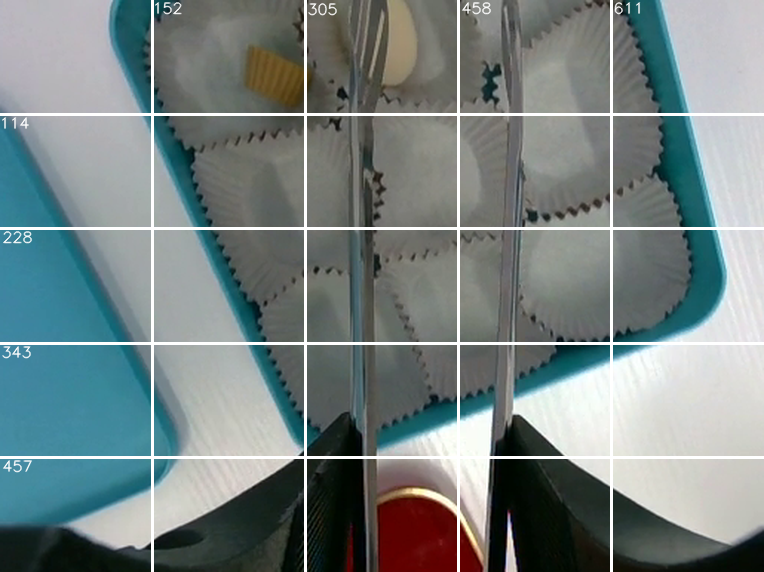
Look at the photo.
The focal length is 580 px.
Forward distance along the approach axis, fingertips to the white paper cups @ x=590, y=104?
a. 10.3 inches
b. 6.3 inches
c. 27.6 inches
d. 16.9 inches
b. 6.3 inches

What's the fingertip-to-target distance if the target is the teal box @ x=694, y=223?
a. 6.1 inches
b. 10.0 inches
a. 6.1 inches

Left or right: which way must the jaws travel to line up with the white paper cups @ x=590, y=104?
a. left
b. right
b. right

